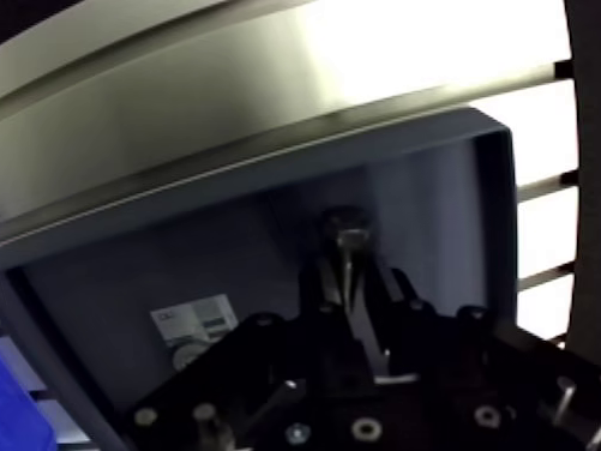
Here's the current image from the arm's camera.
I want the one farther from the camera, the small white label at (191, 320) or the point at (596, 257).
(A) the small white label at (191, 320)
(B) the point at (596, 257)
B
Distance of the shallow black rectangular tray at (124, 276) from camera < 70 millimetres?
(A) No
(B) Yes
A
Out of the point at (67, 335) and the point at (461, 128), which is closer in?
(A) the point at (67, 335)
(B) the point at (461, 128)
B
